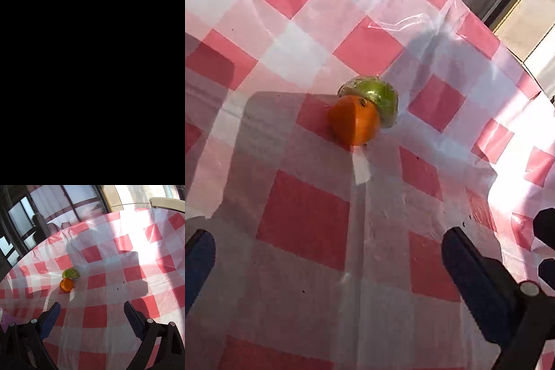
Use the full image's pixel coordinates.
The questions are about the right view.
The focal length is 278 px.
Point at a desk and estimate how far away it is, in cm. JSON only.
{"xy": [312, 218], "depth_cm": 17.1}
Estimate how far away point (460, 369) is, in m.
0.139
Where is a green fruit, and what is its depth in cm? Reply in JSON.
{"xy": [373, 96], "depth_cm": 23.9}
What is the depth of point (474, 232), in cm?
26.6
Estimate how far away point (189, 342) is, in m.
0.087
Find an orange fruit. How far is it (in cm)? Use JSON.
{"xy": [353, 122], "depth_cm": 22.3}
